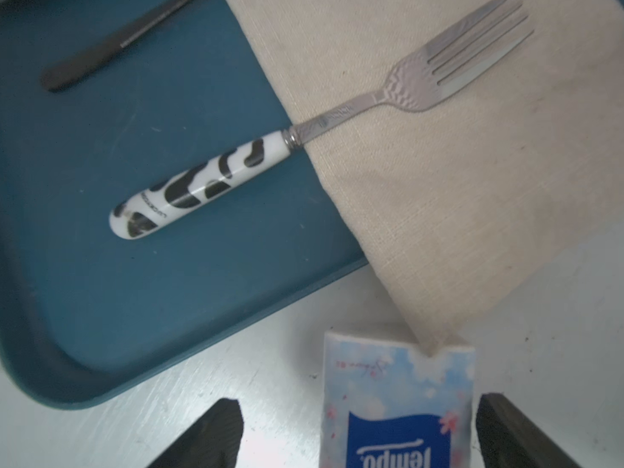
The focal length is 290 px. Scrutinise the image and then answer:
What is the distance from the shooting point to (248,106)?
139 millimetres

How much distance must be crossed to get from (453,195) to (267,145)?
0.079 m

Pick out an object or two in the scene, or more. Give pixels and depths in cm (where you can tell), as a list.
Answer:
- beige cloth (485, 153): 11.4 cm
- pink-white packet (398, 418)
- cow-patterned fork (199, 188): 12.6 cm

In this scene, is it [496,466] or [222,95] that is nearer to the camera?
[496,466]

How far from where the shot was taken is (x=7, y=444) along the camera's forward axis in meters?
0.137

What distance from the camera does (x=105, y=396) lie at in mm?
127

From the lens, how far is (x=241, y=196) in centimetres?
13.5

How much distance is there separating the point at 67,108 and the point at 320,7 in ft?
0.431

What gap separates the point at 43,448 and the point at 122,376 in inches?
1.83

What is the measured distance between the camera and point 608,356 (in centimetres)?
10.8

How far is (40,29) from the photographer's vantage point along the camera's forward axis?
156mm

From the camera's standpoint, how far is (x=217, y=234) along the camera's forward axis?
5.33 inches

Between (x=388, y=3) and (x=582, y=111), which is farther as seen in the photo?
(x=388, y=3)

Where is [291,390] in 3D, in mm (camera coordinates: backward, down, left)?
(-124, 64, 8)

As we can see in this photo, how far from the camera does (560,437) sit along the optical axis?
10.6cm

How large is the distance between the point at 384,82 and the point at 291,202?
65mm

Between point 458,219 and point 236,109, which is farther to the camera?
point 236,109

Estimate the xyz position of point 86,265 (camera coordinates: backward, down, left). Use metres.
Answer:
(-0.142, 0.014, 0.104)
